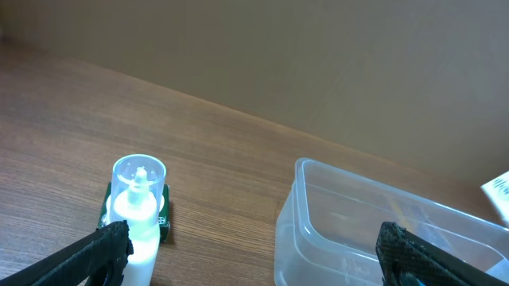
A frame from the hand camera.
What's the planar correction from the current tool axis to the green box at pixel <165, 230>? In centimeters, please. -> 9.1 cm to the left / 12.3 cm down
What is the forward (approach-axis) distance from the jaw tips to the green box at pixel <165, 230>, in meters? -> about 0.126 m
